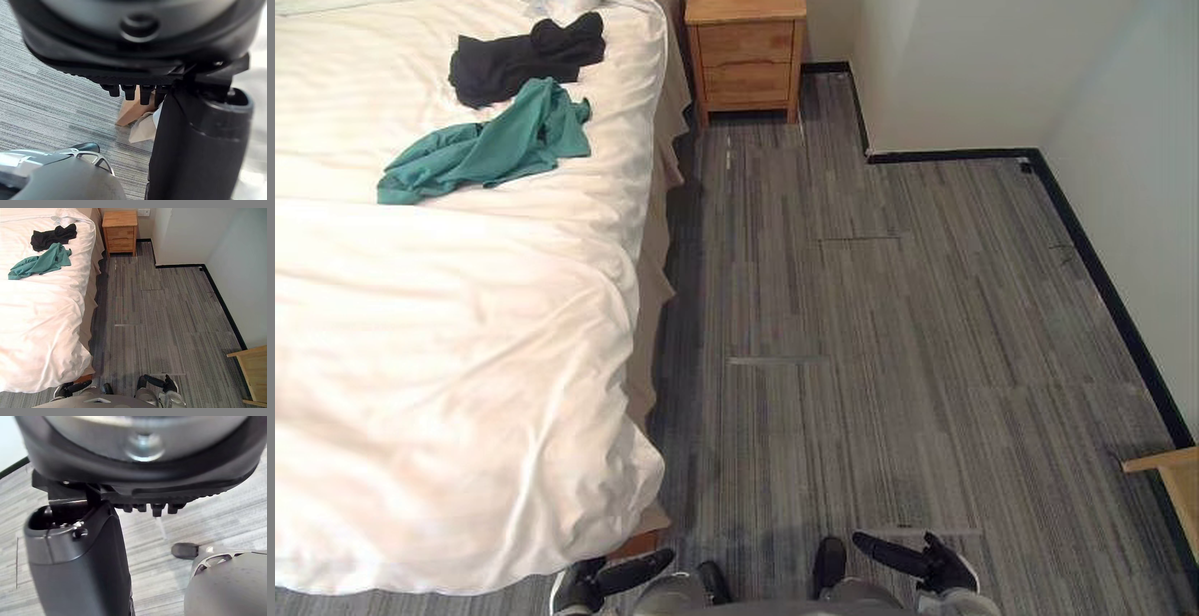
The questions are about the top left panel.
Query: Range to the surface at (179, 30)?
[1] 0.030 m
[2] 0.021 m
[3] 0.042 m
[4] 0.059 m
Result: 3
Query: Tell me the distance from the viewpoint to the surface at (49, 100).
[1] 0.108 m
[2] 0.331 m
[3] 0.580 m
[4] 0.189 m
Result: 3
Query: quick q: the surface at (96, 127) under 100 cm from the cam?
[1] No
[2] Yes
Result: 2
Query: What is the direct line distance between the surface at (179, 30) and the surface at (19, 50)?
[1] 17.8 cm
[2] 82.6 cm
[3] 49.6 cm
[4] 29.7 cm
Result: 2
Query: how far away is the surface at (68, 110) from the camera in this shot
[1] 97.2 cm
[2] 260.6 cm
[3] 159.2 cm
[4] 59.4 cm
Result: 4
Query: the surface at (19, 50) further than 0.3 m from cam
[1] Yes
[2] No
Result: 1
